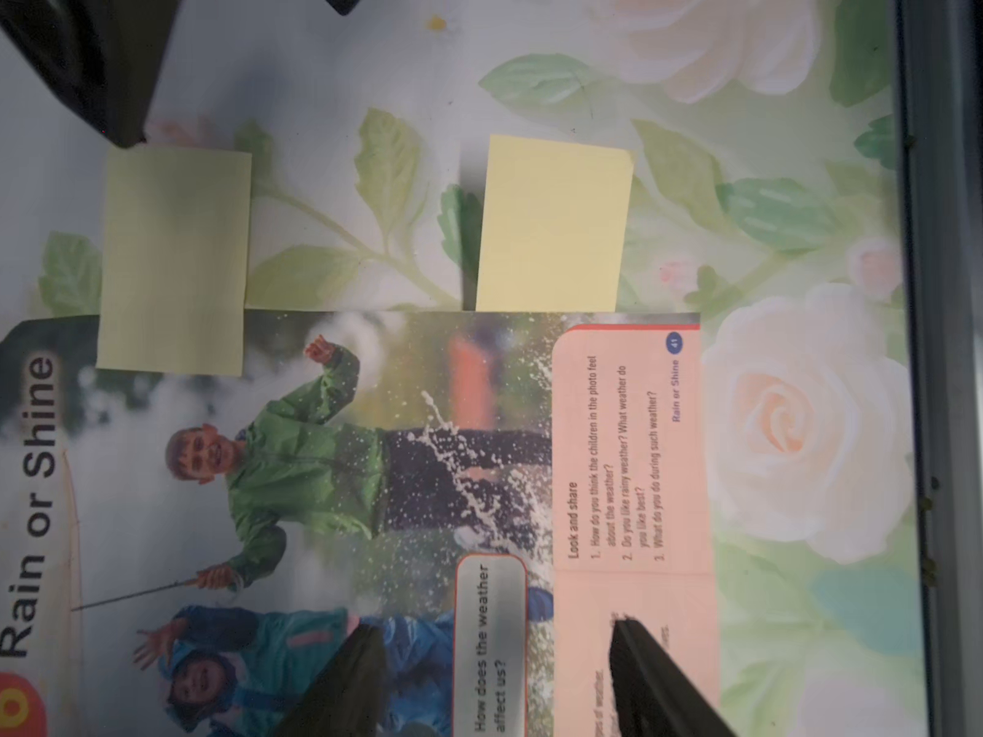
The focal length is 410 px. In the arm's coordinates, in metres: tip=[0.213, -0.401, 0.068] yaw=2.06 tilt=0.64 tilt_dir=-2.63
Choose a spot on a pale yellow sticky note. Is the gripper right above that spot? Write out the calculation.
Pale yellow sticky note: pixel (176, 193)
Where the gripper would land: (503, 563)
Offset right in the picture ≈ -0.133 m
Offset up in the picture ≈ 0.134 m
Picture right, in the arm's axes = (cos(yaw), sin(yaw)) = (cos(2.06), sin(2.06)) = (-0.470, 0.883)
Picture up, in the arm's axes = (-sin(yaw), cos(yaw)) = (-0.883, -0.470)
Move = offset right · picture right + offset up · picture up = -0.133 · (-0.470, 0.883) + 0.134 · (-0.883, -0.470) = (-0.056, -0.180) m
New position = tip + move = (0.213, -0.401) + (-0.056, -0.180) = (0.157, -0.581) m
Distance to move = √((-0.056)² + (-0.180)²) = 0.189 m
Lined up (within 0.02 m)? 0.189 ≥ 0.02, so no
